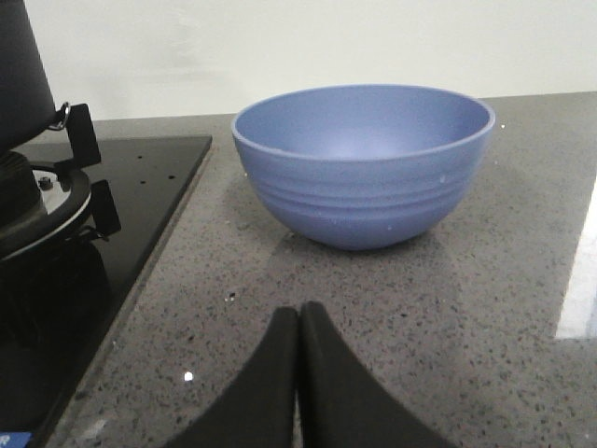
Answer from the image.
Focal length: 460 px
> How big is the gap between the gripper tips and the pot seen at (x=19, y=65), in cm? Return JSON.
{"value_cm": 26.1}
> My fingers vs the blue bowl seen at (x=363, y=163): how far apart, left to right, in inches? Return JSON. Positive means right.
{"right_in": 1.1}
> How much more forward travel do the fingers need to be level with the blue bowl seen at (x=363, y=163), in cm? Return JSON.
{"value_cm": 9.8}
